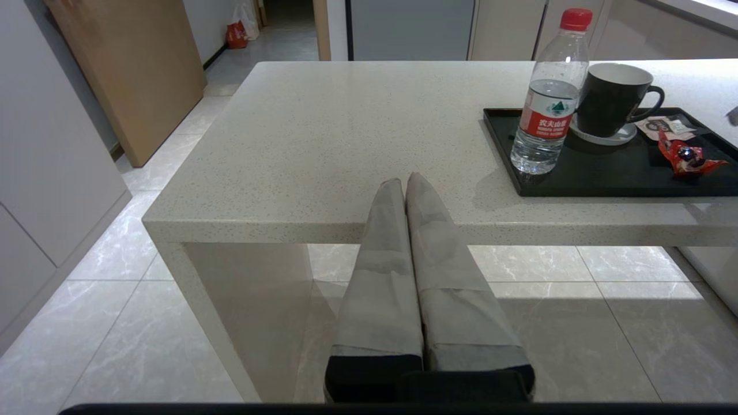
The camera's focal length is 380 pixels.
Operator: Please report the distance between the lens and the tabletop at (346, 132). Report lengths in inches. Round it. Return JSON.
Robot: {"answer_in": 26}
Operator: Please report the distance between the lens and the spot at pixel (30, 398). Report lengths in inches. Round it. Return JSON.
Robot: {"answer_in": 47}
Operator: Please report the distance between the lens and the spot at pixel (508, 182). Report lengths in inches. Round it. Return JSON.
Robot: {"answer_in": 21}
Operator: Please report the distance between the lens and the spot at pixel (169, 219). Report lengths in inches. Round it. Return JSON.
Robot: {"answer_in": 19}
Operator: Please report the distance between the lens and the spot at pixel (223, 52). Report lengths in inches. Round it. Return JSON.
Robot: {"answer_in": 153}
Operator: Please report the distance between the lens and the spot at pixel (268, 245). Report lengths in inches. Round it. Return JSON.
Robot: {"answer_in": 35}
